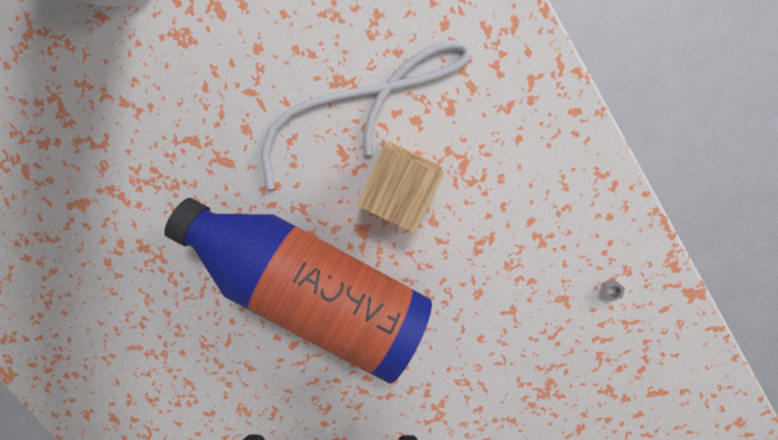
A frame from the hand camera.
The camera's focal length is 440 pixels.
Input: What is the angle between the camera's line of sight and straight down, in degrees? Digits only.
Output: 16
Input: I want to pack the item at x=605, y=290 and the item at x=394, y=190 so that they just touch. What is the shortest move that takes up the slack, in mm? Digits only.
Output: 138
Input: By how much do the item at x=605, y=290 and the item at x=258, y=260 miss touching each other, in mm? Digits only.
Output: 120
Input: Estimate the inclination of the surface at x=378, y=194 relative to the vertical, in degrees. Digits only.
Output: 90
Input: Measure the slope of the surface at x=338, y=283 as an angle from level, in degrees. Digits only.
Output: 46
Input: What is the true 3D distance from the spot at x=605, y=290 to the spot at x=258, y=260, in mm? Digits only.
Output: 232
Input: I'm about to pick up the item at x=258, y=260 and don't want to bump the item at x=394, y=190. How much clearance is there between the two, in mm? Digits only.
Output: 36
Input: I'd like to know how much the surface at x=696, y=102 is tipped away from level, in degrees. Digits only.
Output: 0
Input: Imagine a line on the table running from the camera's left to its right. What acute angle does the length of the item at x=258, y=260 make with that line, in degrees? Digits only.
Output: 29
